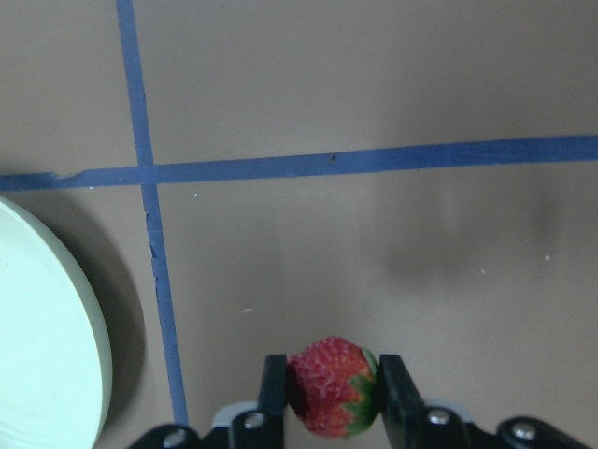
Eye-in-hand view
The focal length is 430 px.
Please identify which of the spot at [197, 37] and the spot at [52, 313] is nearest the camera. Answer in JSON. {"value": "spot at [197, 37]"}
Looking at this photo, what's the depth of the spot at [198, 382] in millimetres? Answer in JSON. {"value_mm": 240}
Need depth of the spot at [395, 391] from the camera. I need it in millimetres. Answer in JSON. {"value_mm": 130}
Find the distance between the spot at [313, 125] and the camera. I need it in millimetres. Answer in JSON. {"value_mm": 193}
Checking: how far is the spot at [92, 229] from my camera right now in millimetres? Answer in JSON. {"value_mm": 242}
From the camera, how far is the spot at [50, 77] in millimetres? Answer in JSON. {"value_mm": 232}
